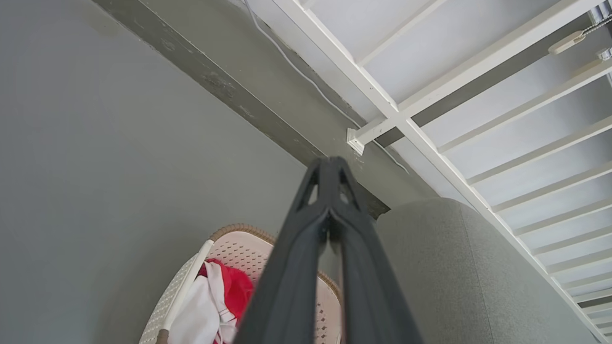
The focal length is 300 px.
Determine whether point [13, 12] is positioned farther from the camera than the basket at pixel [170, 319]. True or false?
true
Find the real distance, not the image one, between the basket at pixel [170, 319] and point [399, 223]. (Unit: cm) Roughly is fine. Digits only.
52
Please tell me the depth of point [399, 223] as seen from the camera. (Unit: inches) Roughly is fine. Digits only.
28
